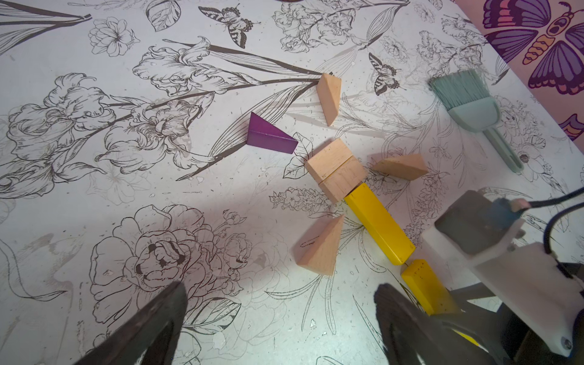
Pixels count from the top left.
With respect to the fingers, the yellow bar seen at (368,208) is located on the right.
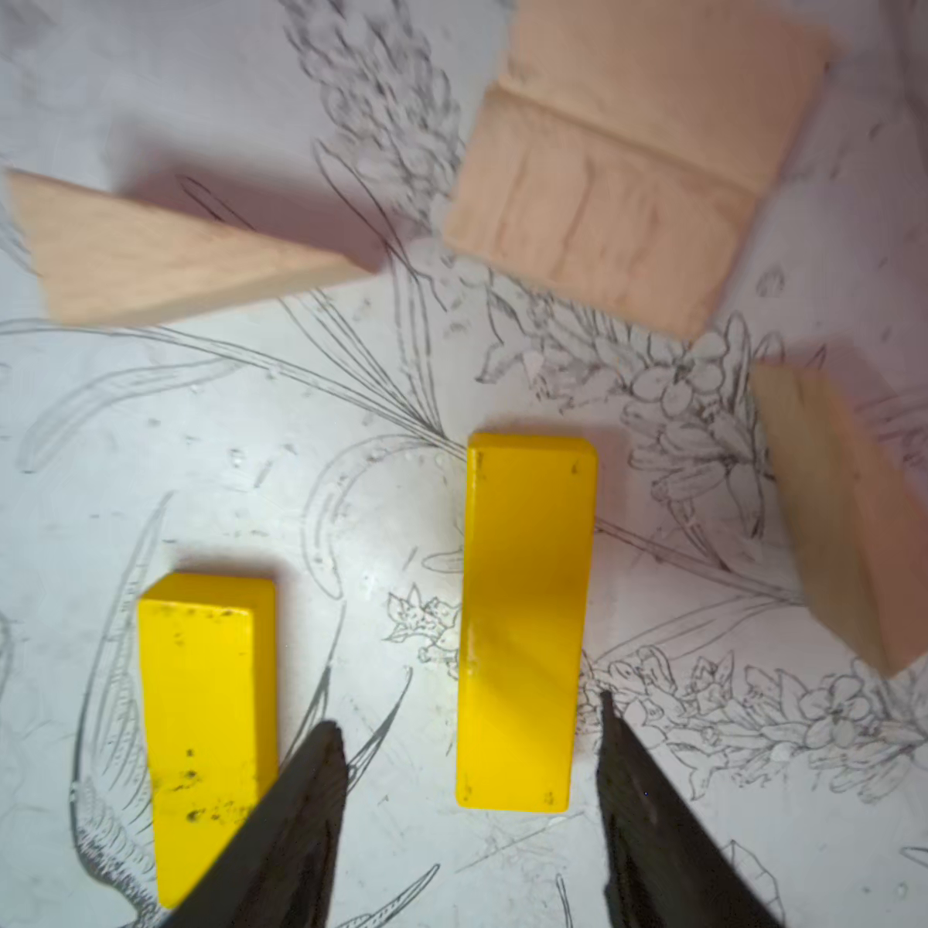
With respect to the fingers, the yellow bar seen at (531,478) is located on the right.
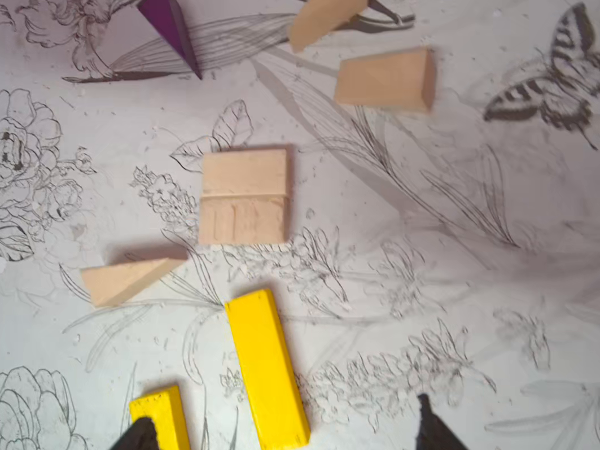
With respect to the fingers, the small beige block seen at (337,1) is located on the right.
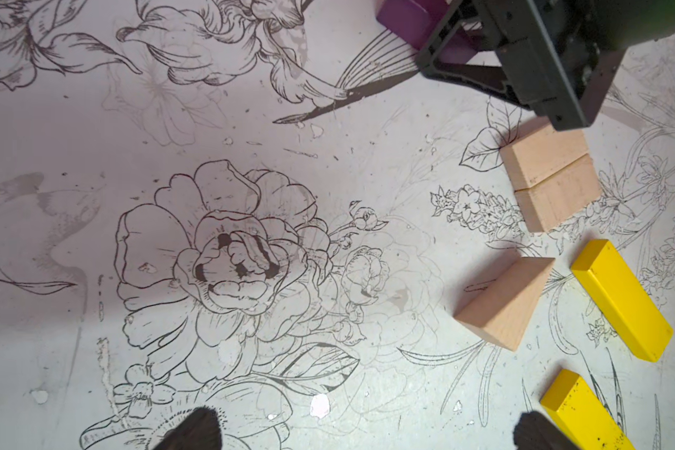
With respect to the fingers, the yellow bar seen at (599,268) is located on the right.
